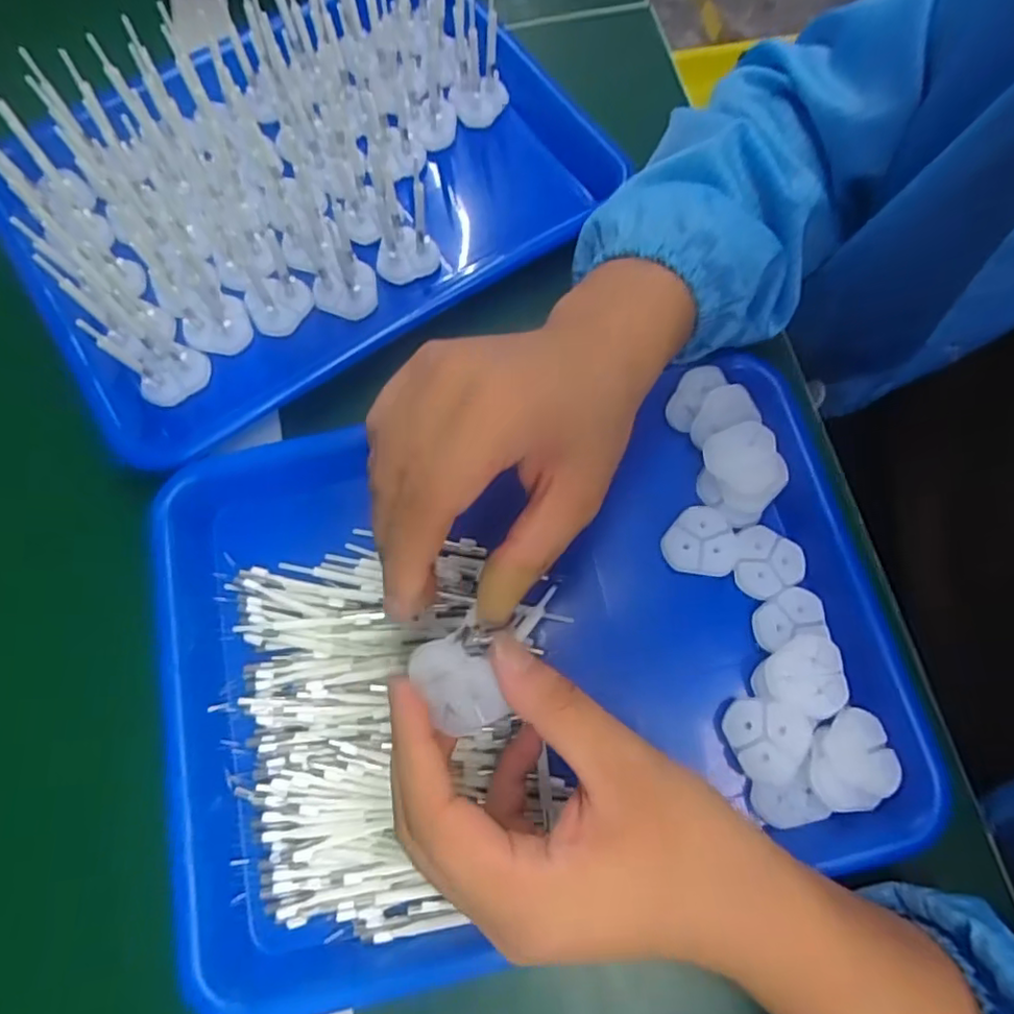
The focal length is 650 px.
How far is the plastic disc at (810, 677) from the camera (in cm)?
30.5
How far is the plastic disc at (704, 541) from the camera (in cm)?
33.0
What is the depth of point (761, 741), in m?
0.294
